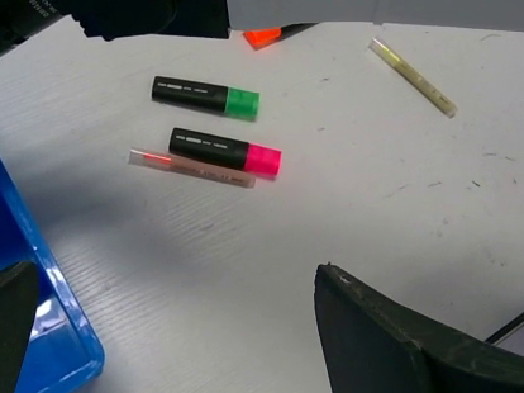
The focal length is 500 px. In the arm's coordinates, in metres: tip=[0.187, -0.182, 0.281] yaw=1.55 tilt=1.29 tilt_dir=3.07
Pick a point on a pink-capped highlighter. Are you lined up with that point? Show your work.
Pink-capped highlighter: at (225, 150)
Spot straight below the gripper: (131, 369)
Offset right in the image ≈ 0.075 m
Offset up in the image ≈ 0.195 m
Image right, in the arm's axes = (cos(yaw), sin(yaw)) = (cos(1.55), sin(1.55)) = (0.021, 1.000)
Image up, in the arm's axes = (-sin(yaw), cos(yaw)) = (-1.000, 0.021)
Move = offset right · image right + offset up · image up = 0.075 · (0.021, 1.000) + 0.195 · (-1.000, 0.021) = (-0.193, 0.079) m
Goal = tip + move = (0.187, -0.182) + (-0.193, 0.079) = (-0.006, -0.103) m
Distance to move = √((-0.193)² + 0.079²) = 0.209 m
Lined up (within 0.02 m)? 0.209 ≥ 0.02, so no
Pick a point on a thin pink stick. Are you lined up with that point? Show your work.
Thin pink stick: at (165, 161)
Spot straight below the gripper: (131, 369)
Offset right in the image ≈ 0.020 m
Offset up in the image ≈ 0.183 m
Image right, in the arm's axes = (cos(yaw), sin(yaw)) = (cos(1.55), sin(1.55)) = (0.021, 1.000)
Image up, in the arm's axes = (-sin(yaw), cos(yaw)) = (-1.000, 0.021)
Move = offset right · image right + offset up · image up = 0.020 · (0.021, 1.000) + 0.183 · (-1.000, 0.021) = (-0.183, 0.024) m
Goal = tip + move = (0.187, -0.182) + (-0.183, 0.024) = (0.004, -0.158) m
Distance to move = √((-0.183)² + 0.024²) = 0.185 m
Lined up (within 0.02 m)? 0.185 ≥ 0.02, so no
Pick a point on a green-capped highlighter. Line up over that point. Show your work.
Green-capped highlighter: at (204, 96)
Spot straight below the gripper: (131, 369)
Offset right in the image ≈ 0.056 m
Offset up in the image ≈ 0.252 m
Image right, in the arm's axes = (cos(yaw), sin(yaw)) = (cos(1.55), sin(1.55)) = (0.021, 1.000)
Image up, in the arm's axes = (-sin(yaw), cos(yaw)) = (-1.000, 0.021)
Move = offset right · image right + offset up · image up = 0.056 · (0.021, 1.000) + 0.252 · (-1.000, 0.021) = (-0.251, 0.061) m
Goal = tip + move = (0.187, -0.182) + (-0.251, 0.061) = (-0.064, -0.121) m
Distance to move = √((-0.251)² + 0.061²) = 0.258 m
Lined up before moving (within 0.02 m)? 0.258 ≥ 0.02, so no
